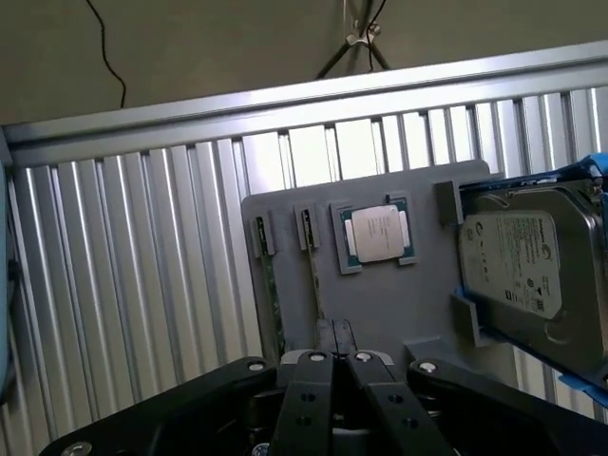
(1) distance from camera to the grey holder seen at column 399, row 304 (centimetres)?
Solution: 31.3 centimetres.
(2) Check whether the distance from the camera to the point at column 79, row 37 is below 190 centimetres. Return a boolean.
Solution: True
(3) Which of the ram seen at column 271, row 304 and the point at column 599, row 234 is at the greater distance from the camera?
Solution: The ram seen at column 271, row 304.
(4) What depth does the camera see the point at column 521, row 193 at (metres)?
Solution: 0.210 metres.
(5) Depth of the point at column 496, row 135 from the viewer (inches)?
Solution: 12.5 inches.
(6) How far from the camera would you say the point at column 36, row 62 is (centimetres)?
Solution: 119.6 centimetres.
